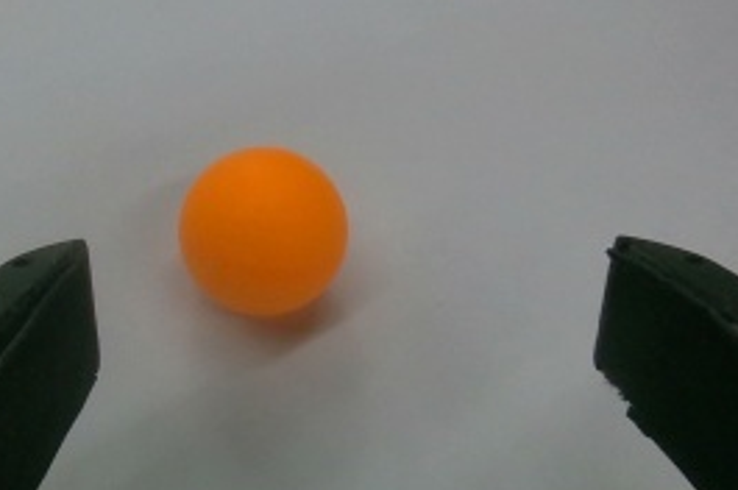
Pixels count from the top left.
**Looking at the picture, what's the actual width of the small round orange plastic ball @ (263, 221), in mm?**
38

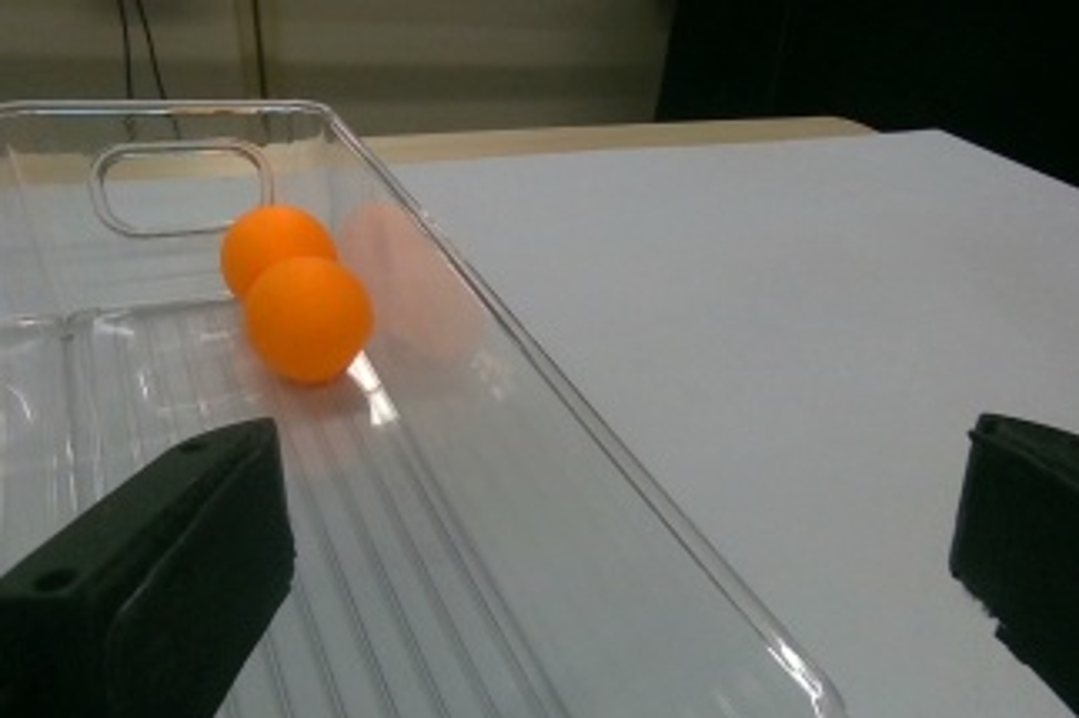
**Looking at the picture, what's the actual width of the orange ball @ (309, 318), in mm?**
37

